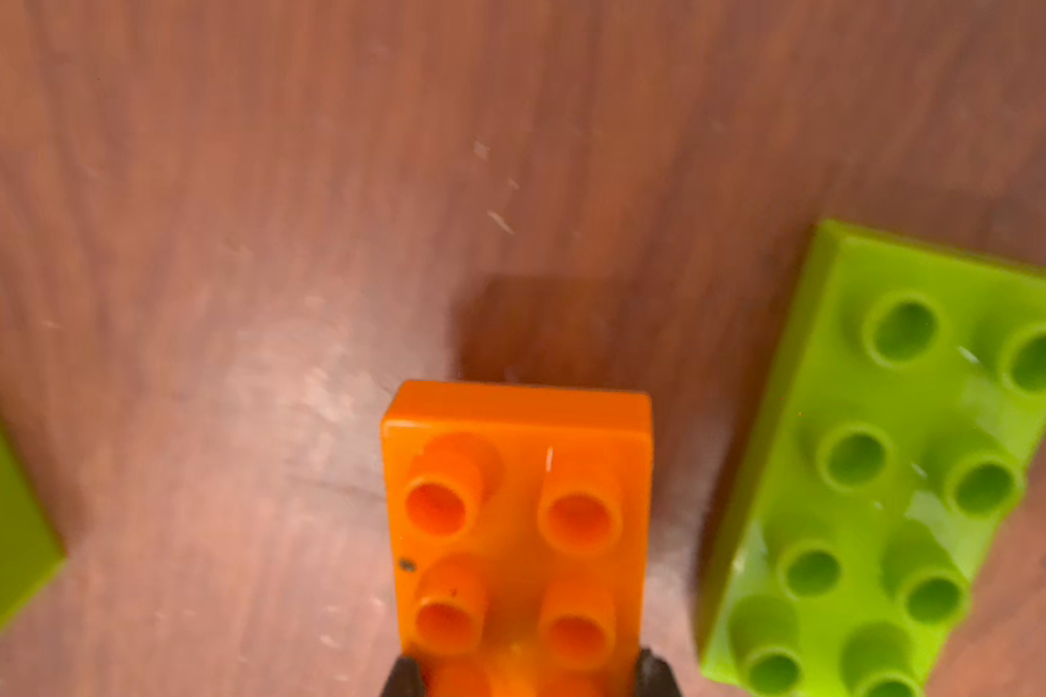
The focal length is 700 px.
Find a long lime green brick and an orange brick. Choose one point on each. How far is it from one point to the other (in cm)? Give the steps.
Long lime green brick: pixel (934, 346), depth: about 8.2 cm
Orange brick: pixel (518, 472), depth: about 8.5 cm
Difference across the image: about 5.1 cm
Depth difference = 8.5 - 8.2 = 0.3 cm
Distance = sqrt(difference across the image^2 + depth difference^2) = sqrt(5.1^2 + 0.3^2) = 5.1 cm
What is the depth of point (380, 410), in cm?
10.4
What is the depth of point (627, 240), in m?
0.09
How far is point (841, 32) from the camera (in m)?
0.09
